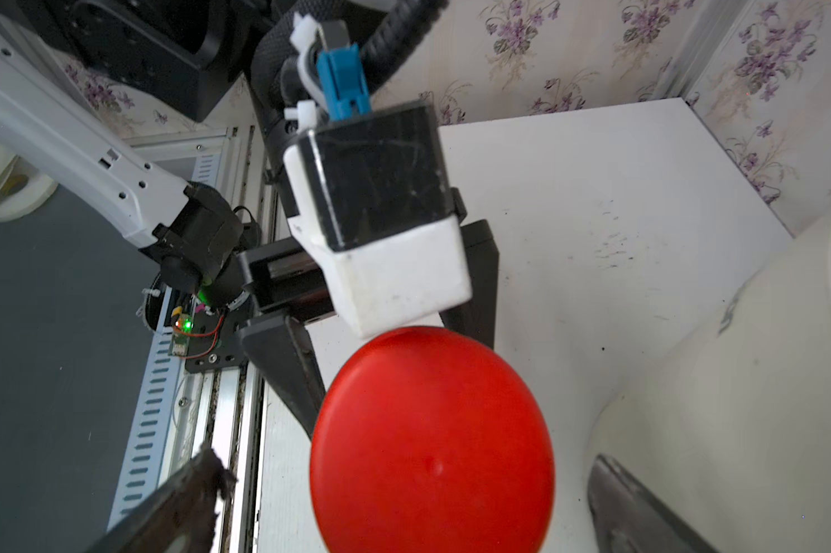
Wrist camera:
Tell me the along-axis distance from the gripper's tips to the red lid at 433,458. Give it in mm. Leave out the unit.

6

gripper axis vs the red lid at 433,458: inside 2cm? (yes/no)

yes

